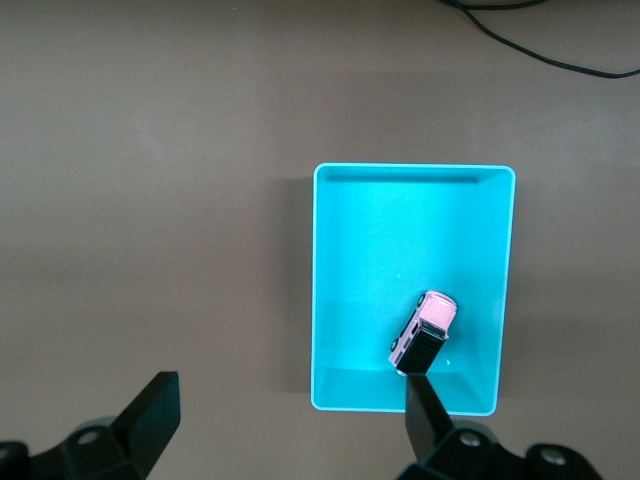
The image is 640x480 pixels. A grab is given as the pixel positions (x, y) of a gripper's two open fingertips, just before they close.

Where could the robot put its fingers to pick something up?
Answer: [[399, 321], [443, 352]]

